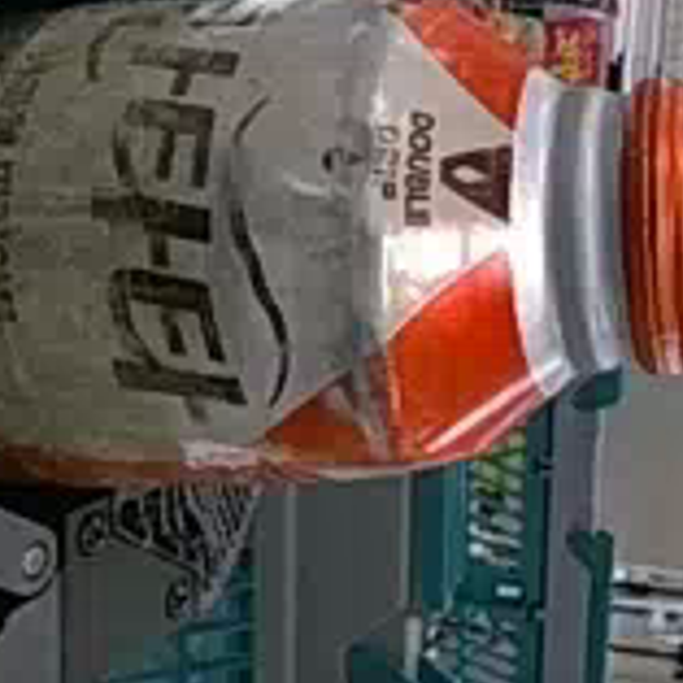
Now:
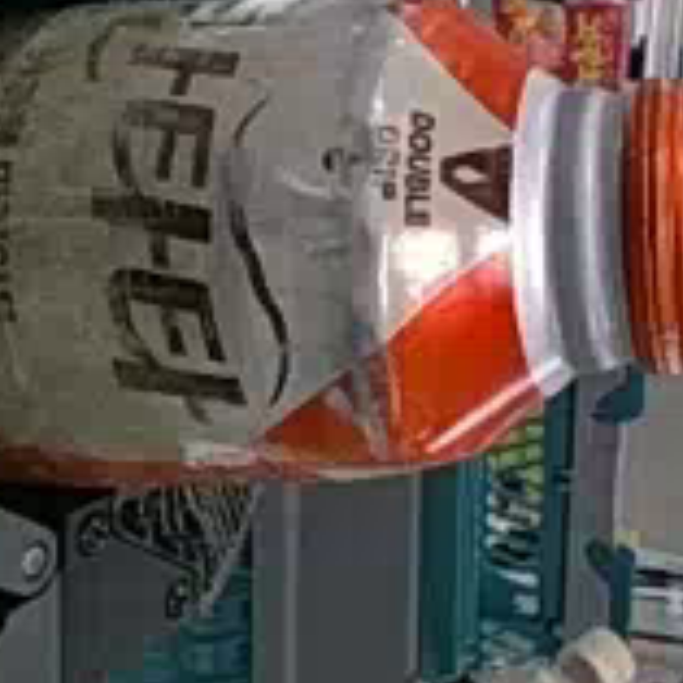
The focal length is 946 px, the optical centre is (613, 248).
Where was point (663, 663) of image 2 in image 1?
[646, 680]
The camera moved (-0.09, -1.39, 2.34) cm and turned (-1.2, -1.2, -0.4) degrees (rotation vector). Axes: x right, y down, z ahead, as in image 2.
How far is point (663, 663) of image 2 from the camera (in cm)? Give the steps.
In image 1: (646, 680)
Lens distortion: small
Without the rotation = (646, 680) rotated by (1.2, 1.2, 0.4) degrees = (663, 657)
Shift in y = 657 - 663 = -6 px, too small to triangulate
Estimated depth ≈ 771.0 cm
